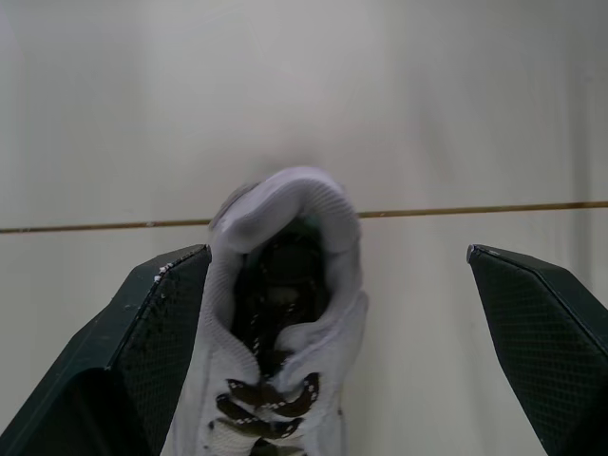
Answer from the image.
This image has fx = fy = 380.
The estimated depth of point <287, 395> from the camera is 10.9 cm.
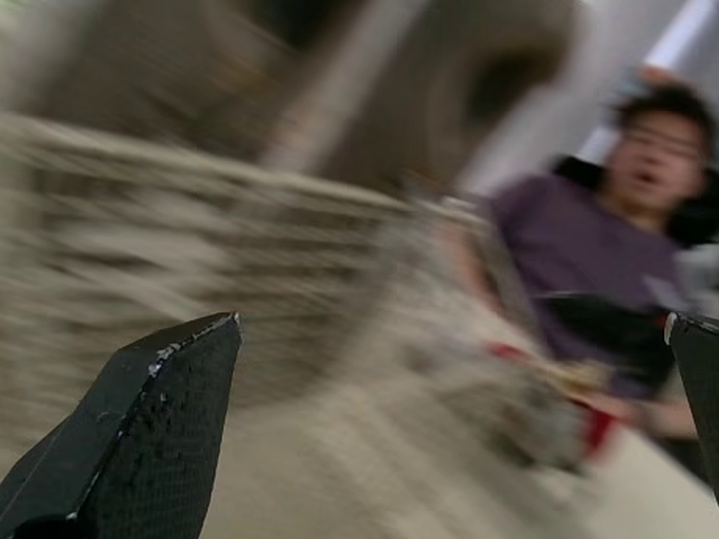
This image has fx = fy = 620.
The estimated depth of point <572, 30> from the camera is 27.0 cm.
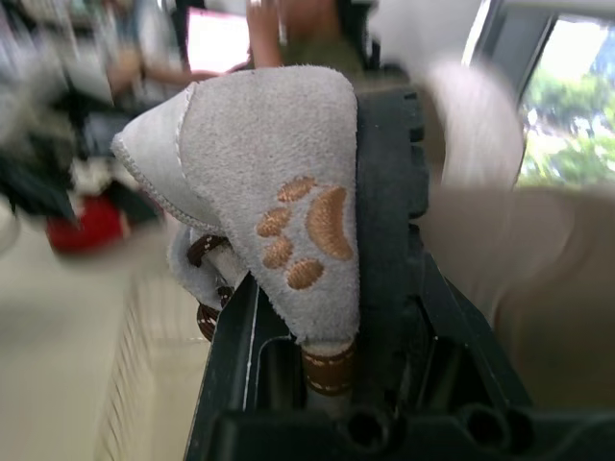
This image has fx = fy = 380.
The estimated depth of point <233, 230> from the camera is 6.2 cm.
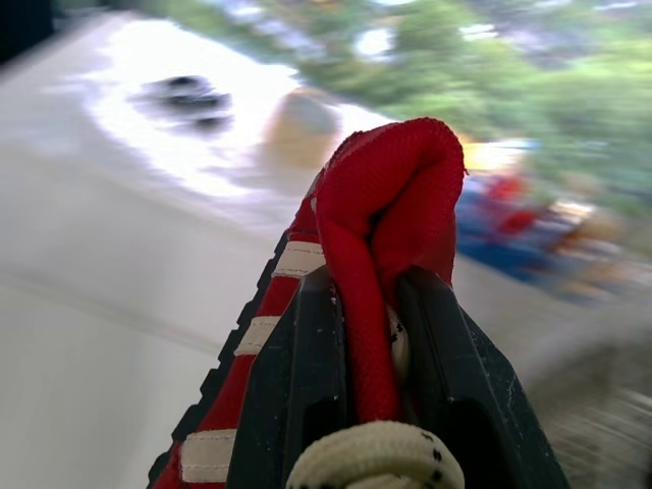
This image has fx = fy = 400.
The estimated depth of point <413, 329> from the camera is 7.0 cm.
